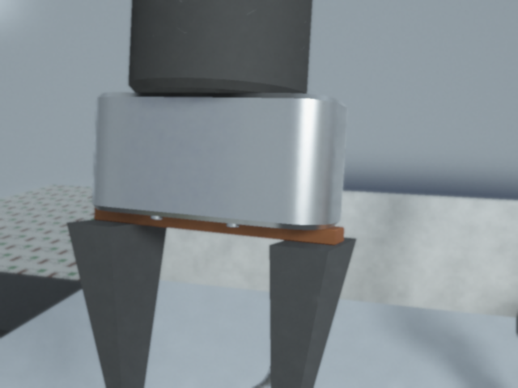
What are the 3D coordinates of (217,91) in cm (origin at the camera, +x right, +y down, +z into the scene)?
(-1.6, -3.8, 21.2)

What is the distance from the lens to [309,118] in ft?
0.664

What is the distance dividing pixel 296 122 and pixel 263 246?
1.187 metres

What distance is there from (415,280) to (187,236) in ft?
1.835

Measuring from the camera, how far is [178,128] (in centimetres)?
22.0

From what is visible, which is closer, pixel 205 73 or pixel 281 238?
pixel 205 73

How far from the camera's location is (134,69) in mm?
216

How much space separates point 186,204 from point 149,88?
0.046 meters

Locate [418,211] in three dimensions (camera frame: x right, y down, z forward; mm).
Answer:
(354, 39, 1263)

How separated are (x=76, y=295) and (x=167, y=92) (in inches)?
38.75

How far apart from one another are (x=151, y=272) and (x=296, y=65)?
0.116 m

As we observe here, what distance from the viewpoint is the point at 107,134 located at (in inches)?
9.15

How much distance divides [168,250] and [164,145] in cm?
125.5

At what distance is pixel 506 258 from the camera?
1.230 m

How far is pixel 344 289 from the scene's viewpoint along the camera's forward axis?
1.344 metres

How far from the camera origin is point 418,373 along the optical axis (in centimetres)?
82.6

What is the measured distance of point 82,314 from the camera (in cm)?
102.9

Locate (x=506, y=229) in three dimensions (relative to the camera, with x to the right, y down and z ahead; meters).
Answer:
(0.529, 0.077, 1.220)

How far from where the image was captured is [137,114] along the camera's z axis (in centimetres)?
22.7
